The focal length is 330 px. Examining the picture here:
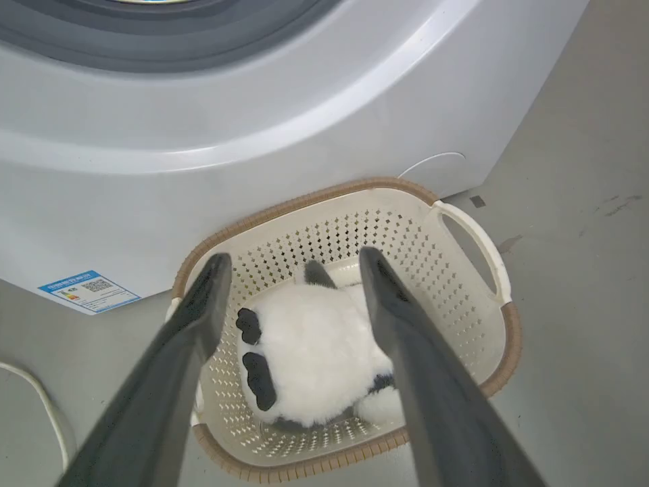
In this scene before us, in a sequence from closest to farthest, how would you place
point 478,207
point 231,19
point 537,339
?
point 231,19 → point 537,339 → point 478,207

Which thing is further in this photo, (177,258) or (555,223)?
(555,223)

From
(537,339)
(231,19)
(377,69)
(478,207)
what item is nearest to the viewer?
(231,19)

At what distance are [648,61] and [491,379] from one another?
78.1 centimetres

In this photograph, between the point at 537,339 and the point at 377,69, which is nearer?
the point at 377,69

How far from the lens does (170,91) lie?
23.5 cm

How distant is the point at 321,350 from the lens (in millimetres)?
320

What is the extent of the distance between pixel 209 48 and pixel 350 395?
0.322 m

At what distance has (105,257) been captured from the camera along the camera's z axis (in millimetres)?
341

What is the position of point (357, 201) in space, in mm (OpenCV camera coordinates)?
(38, -49, 392)

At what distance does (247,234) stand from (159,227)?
0.310ft

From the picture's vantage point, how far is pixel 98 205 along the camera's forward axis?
0.277 metres

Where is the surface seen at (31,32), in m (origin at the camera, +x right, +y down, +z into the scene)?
(-0.176, -0.128, 0.172)

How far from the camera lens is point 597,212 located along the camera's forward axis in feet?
1.696

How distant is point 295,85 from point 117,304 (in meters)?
0.384

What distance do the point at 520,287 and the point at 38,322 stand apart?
72.2cm

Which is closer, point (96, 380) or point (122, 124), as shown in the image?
point (122, 124)

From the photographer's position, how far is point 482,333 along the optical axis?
1.081ft

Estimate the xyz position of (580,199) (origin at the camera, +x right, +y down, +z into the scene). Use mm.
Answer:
(390, -68, 529)

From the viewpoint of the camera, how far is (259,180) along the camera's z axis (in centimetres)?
32.4

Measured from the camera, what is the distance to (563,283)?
0.471m

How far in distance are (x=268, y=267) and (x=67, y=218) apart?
0.772 ft

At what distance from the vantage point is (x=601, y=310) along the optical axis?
1.482ft
